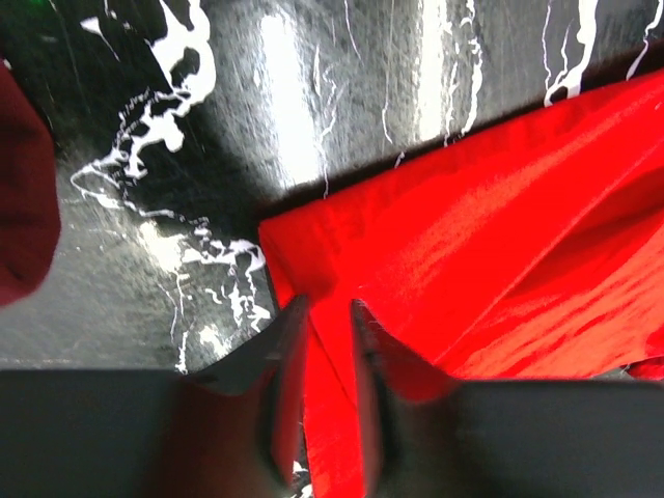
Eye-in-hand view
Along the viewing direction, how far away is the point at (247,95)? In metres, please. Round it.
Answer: 0.12 m.
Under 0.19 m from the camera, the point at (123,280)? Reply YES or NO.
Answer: YES.
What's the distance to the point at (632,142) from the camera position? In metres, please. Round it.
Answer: 0.18 m.
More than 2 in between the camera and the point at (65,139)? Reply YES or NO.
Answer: YES.
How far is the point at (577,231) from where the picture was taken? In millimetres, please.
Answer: 221 mm.
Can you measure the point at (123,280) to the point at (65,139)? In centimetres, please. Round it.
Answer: 5 cm.
